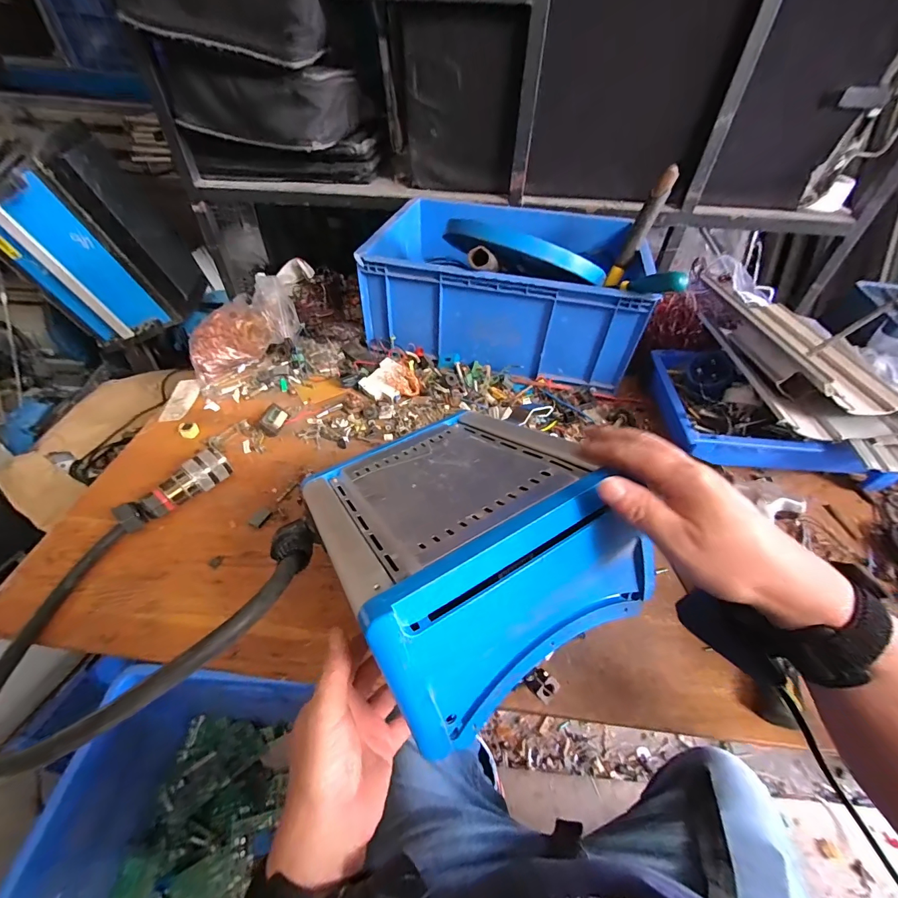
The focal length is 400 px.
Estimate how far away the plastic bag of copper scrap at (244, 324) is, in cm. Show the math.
Opposite edges: (193, 369), (291, 298)
Real size ~ 21.2 cm
Size in pixels = sqrt((291 - 193)**2 + (369 - 298)**2) = 121 px
Distance = focal length * real size / size in pixels = 400 * 21.2 / 121 = 70.1 cm
